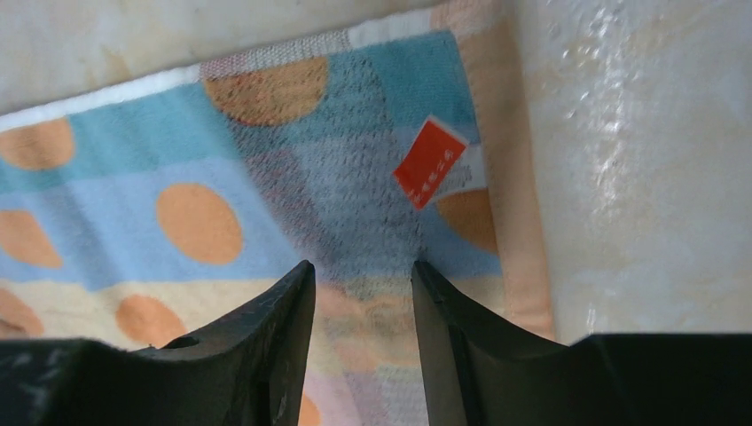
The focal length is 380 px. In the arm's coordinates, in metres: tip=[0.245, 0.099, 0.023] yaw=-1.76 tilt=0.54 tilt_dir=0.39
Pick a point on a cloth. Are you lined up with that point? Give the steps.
Cloth: pixel (199, 175)
Going straight down, the gripper lands at: (374, 255)
Gap right in the picture ~ -0.079 m
Gap up in the picture ~ 0.027 m
Picture right, in the arm's axes = (cos(yaw), sin(yaw)) = (cos(-1.76), sin(-1.76)) = (-0.188, -0.982)
Picture up, in the arm's axes = (-sin(yaw), cos(yaw)) = (0.982, -0.188)
Move = gap right * picture right + gap up * picture up = -0.079 * (-0.188, -0.982) + 0.027 * (0.982, -0.188) = (0.041, 0.073) m
Target = tip + move = (0.245, 0.099) + (0.041, 0.073) = (0.286, 0.172) m
Length of the move = sqrt(0.041**2 + 0.073**2) = 0.084 m
Lined up (within 0.02 m)? 0.084 >= 0.02, so no
